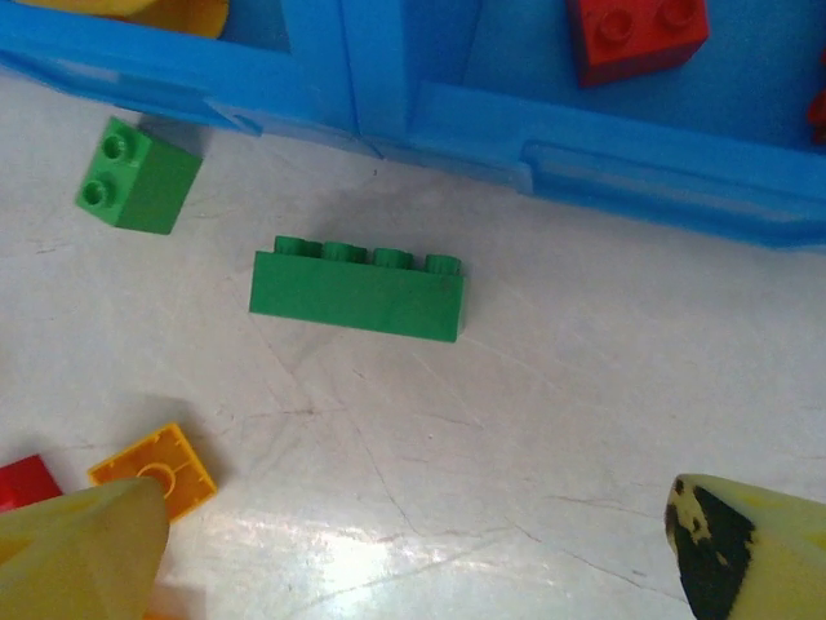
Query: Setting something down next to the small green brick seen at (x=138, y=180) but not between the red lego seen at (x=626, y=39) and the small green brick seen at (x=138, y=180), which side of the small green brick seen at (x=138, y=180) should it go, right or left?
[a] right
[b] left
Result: [b] left
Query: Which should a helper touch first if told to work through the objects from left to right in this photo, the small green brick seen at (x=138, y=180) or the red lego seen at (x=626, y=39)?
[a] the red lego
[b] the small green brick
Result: [b] the small green brick
